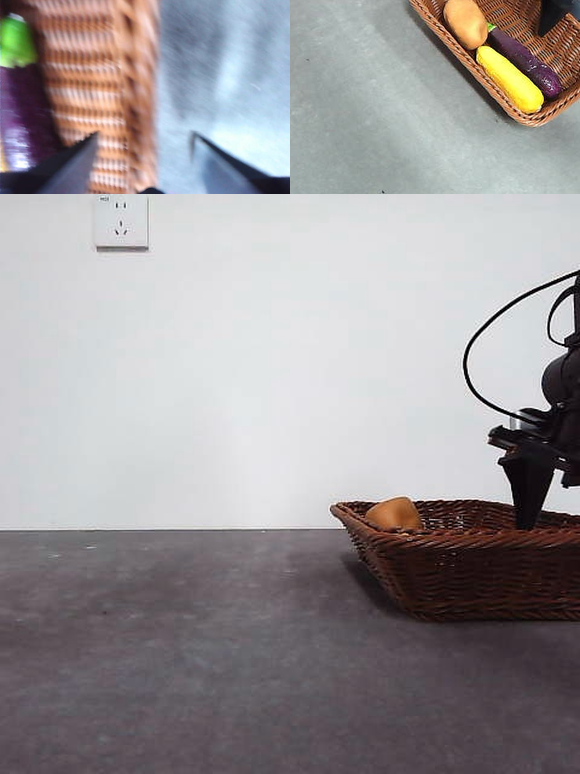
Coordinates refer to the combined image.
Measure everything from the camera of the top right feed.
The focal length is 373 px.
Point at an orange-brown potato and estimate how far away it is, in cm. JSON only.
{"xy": [465, 21], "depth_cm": 56.6}
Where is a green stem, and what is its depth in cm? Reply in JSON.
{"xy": [491, 27], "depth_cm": 59.3}
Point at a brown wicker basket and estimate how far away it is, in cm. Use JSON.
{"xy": [564, 97], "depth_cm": 51.9}
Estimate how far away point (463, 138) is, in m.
0.54
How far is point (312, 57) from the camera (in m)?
0.57
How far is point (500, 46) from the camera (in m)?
0.58
